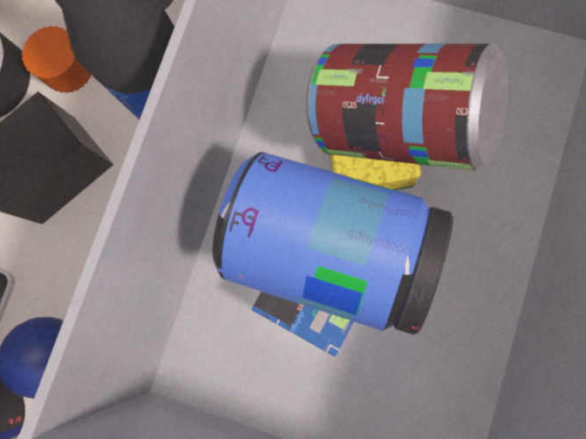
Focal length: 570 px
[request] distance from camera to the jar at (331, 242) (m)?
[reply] ~0.309 metres
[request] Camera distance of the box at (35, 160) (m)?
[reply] ~0.415 metres
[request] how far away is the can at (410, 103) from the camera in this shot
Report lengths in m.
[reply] ~0.320 metres
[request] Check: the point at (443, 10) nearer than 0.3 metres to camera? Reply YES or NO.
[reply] NO
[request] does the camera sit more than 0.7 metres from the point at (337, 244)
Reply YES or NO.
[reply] NO
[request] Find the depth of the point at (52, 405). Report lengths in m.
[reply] ~0.284 metres
